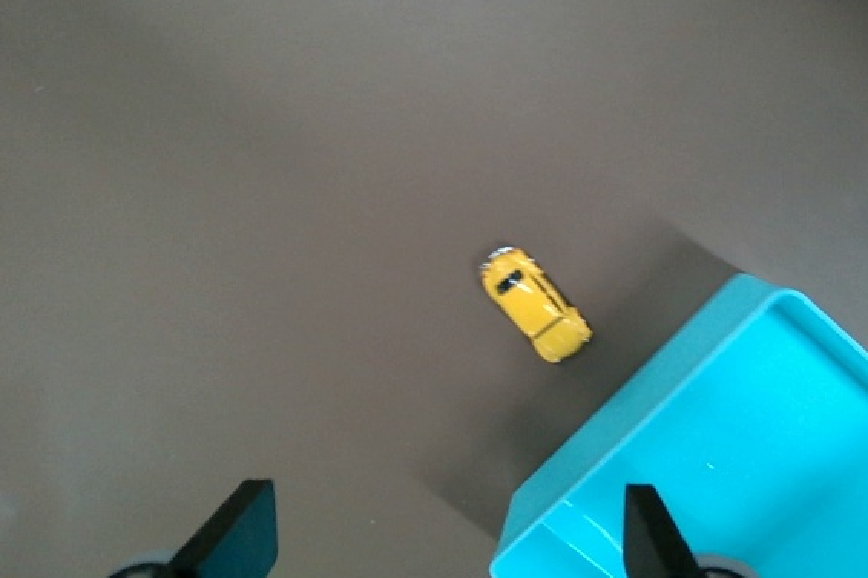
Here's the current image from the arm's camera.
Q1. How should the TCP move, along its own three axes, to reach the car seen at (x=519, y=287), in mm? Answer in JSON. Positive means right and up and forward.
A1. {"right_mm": 34, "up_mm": 17, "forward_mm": 325}

